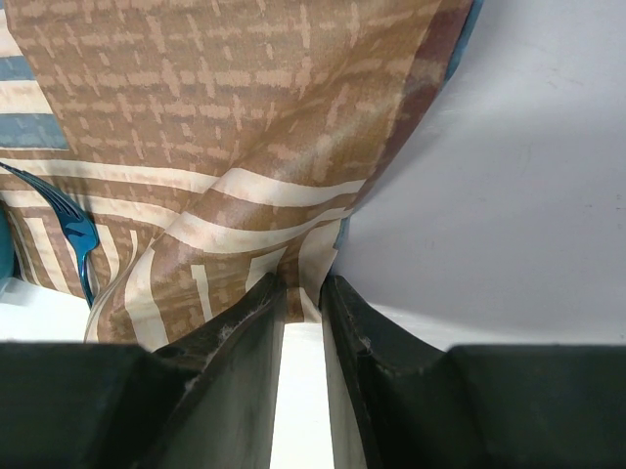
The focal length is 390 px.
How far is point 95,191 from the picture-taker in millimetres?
167

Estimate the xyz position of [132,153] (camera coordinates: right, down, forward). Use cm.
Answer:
(-6.7, -3.1, 15.0)

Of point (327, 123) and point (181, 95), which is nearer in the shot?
point (327, 123)

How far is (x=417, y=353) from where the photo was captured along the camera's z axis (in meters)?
0.038

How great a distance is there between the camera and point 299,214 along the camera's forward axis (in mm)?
117

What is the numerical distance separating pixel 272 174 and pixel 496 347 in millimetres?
83

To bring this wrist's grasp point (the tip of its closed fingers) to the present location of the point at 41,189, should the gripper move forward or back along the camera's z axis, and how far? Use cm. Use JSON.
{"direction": "forward", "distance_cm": 2.3}

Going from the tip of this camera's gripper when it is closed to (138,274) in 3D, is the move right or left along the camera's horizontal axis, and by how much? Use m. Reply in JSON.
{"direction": "left", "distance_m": 0.059}

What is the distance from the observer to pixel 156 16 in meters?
0.121

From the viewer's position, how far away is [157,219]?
0.158 meters

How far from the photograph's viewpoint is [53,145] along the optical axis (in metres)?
0.164

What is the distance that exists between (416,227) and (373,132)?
37 mm

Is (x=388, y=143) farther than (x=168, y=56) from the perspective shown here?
No

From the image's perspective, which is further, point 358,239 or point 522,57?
point 358,239

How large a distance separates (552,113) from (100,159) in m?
0.157

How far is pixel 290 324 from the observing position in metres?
0.161

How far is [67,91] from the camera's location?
14.9 centimetres

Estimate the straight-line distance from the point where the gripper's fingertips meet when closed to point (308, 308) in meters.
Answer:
0.010

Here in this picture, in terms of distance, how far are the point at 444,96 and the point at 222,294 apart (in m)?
0.098

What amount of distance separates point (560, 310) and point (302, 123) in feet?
0.315

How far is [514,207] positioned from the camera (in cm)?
10.9

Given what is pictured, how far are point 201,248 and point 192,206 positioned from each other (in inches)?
0.59

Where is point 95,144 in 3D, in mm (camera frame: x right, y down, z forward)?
(-84, -36, 155)

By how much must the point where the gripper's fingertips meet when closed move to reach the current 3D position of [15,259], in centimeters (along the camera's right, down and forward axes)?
(-15.7, -0.5, 6.4)

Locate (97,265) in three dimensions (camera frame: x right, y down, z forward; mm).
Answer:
(-100, 15, 187)
